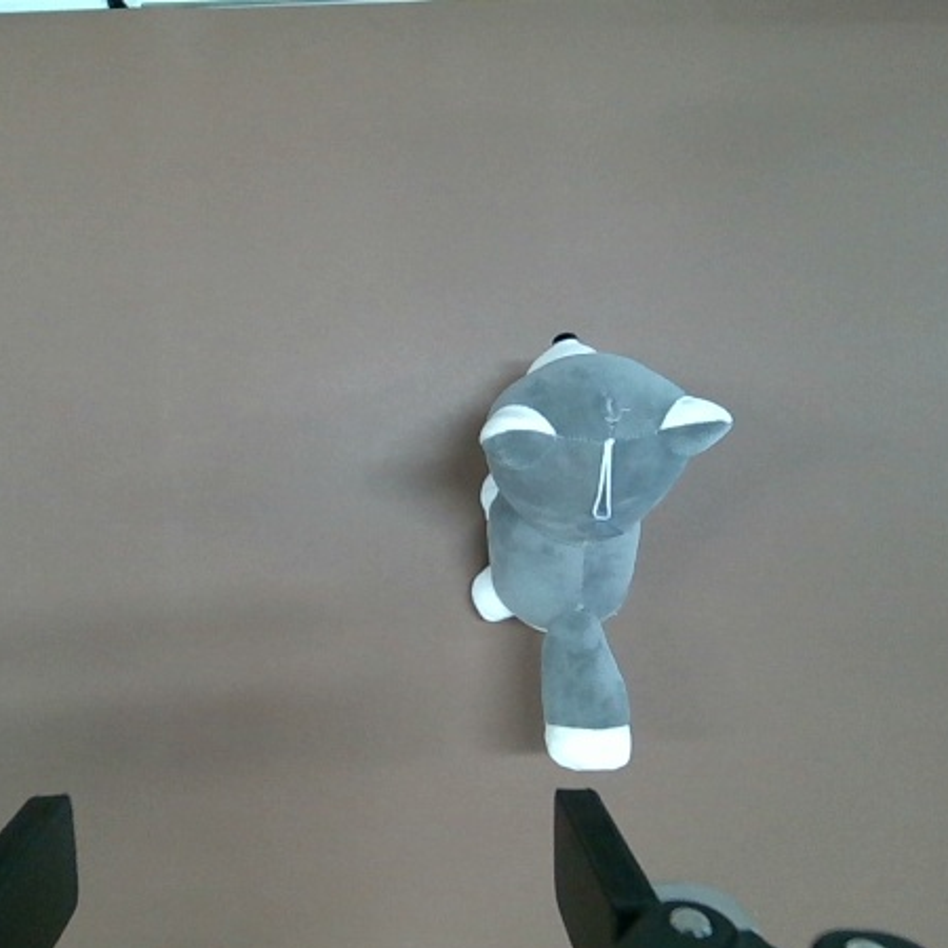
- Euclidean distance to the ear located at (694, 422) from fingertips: 35.7 cm
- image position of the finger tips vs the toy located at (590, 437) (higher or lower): lower
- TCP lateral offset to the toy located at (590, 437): 13.6 cm to the right
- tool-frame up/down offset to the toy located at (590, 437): 6.6 cm up
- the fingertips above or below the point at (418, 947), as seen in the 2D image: above
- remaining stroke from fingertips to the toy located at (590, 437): 29.4 cm
